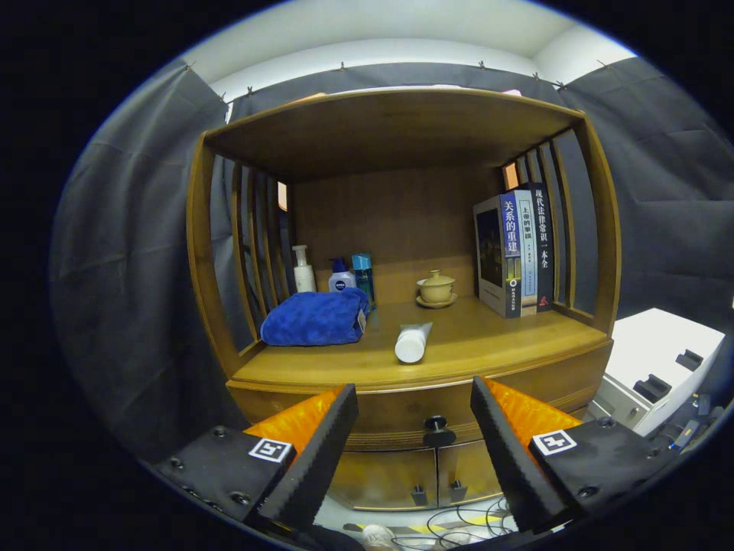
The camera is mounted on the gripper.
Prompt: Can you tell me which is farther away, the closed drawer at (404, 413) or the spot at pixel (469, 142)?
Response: spot at pixel (469, 142)

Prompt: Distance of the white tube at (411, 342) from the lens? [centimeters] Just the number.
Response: 29.6

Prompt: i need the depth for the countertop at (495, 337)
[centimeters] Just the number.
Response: 33.1

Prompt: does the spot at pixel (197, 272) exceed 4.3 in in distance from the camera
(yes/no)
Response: yes

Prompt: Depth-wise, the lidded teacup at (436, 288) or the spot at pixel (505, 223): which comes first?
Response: spot at pixel (505, 223)

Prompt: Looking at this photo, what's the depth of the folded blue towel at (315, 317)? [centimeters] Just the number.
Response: 39.6

